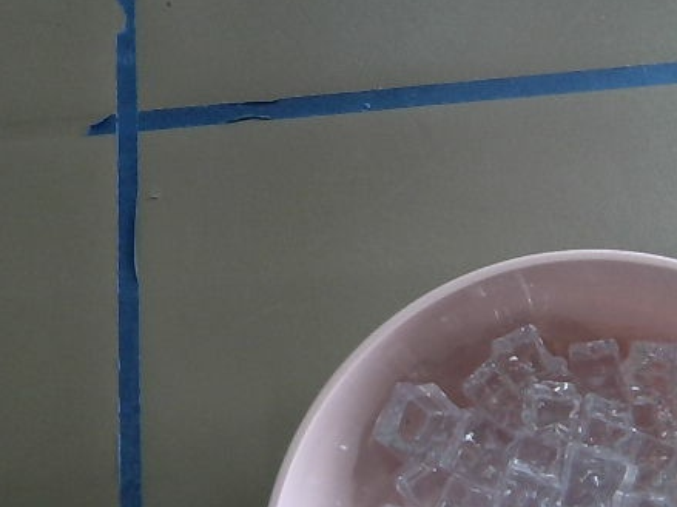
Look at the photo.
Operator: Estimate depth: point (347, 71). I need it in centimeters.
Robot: About 33.9 centimeters
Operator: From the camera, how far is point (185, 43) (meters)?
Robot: About 0.350 meters
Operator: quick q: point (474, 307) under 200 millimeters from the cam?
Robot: No
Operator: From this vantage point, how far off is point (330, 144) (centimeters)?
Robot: About 33.4 centimeters
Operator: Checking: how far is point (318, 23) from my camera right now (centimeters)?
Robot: About 34.4 centimeters
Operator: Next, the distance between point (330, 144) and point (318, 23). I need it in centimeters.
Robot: About 6.0 centimeters
